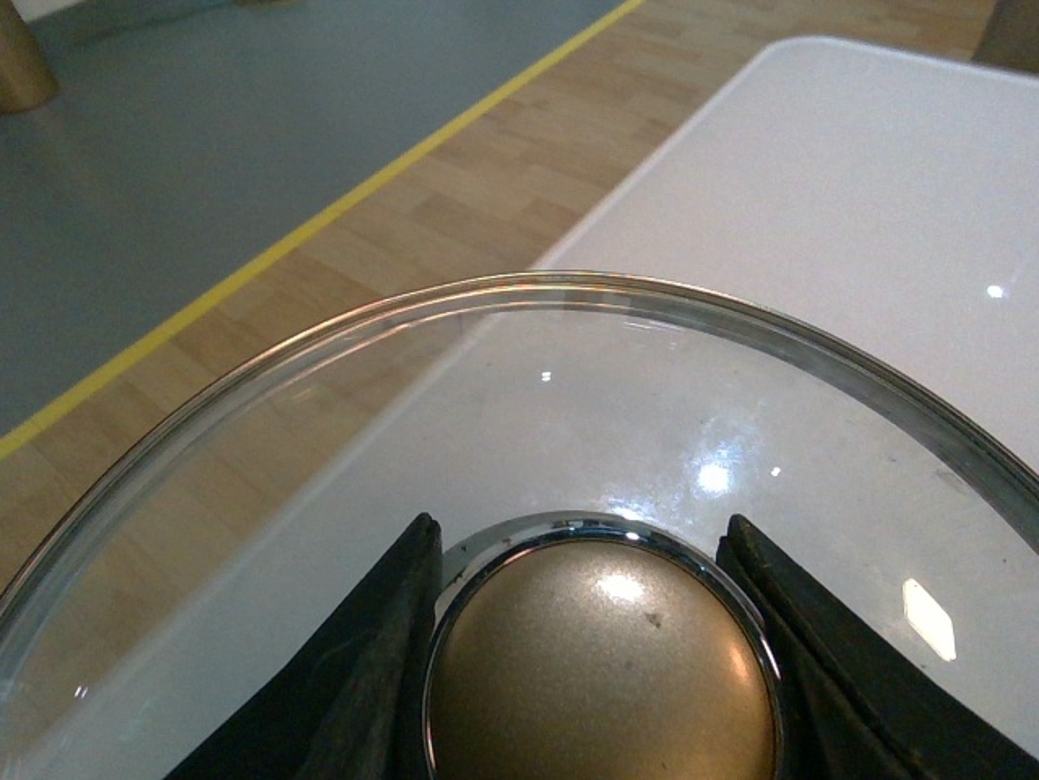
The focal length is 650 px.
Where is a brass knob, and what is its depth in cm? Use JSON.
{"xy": [601, 667], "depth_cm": 7.6}
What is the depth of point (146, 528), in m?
0.164
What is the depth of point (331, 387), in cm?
17.3
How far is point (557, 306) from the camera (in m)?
0.188
